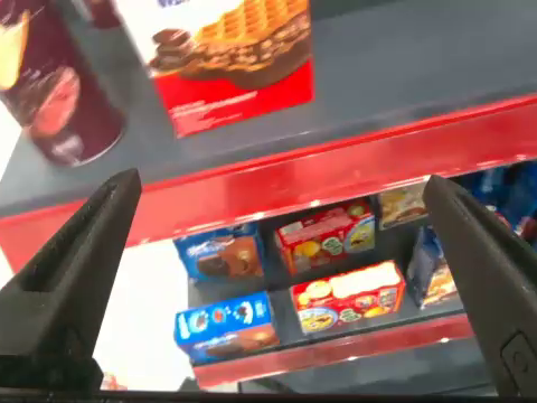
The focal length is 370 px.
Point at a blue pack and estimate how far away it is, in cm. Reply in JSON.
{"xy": [224, 329], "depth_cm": 49.6}
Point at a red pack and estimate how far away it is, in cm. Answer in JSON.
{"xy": [316, 241], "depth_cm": 56.2}
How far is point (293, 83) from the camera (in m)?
0.233
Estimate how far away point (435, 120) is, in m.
0.221
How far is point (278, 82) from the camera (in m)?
0.231
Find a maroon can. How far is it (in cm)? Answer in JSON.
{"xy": [10, 34], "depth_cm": 18.8}
